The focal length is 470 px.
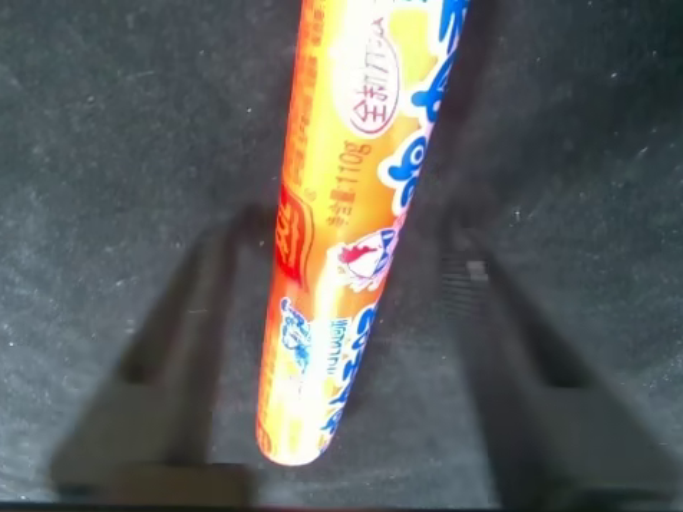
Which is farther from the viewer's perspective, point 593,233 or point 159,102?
point 593,233

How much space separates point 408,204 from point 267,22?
50mm

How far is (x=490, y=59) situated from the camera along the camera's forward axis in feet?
0.317

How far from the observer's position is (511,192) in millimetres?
116

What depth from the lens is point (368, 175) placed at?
9.9 centimetres

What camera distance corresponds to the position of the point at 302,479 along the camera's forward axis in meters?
0.215

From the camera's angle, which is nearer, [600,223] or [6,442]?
[600,223]

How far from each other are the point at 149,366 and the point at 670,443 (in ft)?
0.631

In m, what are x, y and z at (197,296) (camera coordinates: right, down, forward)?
(-0.035, 0.010, 0.112)

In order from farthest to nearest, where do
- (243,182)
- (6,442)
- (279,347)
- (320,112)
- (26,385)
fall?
(6,442) → (26,385) → (279,347) → (243,182) → (320,112)

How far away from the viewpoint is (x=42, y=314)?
14.8 cm

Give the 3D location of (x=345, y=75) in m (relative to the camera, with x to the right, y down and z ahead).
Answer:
(0.000, -0.034, 0.088)

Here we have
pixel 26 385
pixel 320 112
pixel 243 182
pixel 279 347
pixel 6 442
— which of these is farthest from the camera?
pixel 6 442

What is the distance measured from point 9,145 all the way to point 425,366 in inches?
5.42

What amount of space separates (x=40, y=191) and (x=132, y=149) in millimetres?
31

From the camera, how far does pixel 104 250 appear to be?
130mm

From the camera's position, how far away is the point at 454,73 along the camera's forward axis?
0.099m

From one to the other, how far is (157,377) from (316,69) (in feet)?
0.226

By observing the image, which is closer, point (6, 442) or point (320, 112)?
point (320, 112)

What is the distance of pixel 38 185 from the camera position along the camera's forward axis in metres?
0.116

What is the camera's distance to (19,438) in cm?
20.0

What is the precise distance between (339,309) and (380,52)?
6.3cm

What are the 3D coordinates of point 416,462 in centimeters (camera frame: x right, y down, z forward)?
(3.2, 8.8, 20.1)
